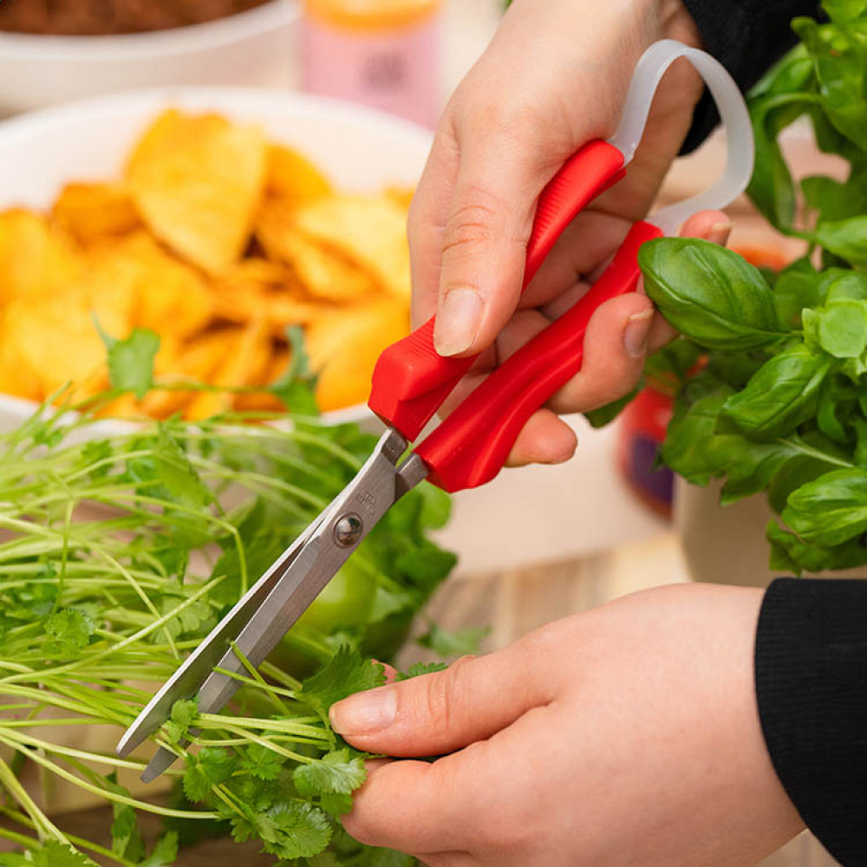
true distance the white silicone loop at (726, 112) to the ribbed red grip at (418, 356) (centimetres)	11.0
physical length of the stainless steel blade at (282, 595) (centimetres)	8.8
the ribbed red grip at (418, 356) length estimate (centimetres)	7.7
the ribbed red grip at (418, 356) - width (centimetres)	2.1
